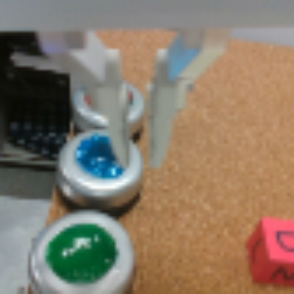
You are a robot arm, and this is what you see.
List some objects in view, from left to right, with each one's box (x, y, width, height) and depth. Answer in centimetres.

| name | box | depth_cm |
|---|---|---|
| round silver tin | [28, 210, 105, 84] | 22.6 |
| round silver tin | [56, 130, 88, 80] | 27.3 |
| round silver tin | [70, 84, 74, 52] | 32.6 |
| red block | [248, 217, 46, 70] | 26.1 |

